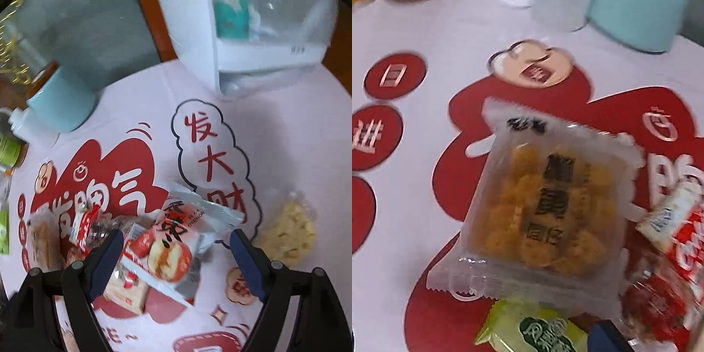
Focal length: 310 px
<question>What is the depth value of the small green packet at (537, 344) (centimeters)?</question>
<answer>15.0</answer>
<question>Find the depth of the spot at pixel (541, 222). In centimeters, please.</question>
<answer>16.2</answer>
<question>How far apart are the spot at pixel (541, 222) and the small green packet at (537, 344) in real space, point to point (centimeters)?</question>
<answer>6.8</answer>
<question>Which is nearer to us in this shot, the spot at pixel (427, 271) or the spot at pixel (353, 123)?</question>
<answer>spot at pixel (427, 271)</answer>
